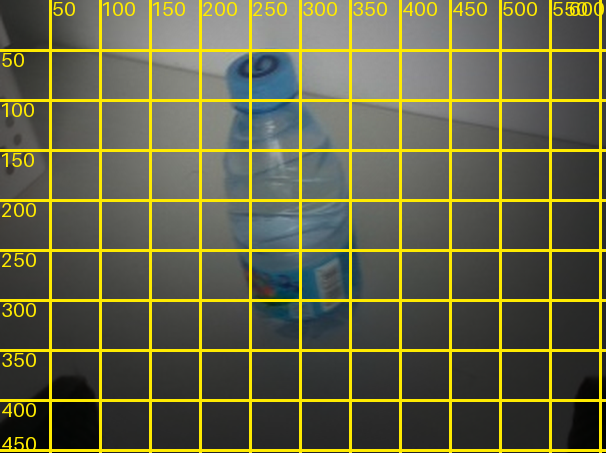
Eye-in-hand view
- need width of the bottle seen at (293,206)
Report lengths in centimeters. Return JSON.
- {"answer_cm": 6.1}
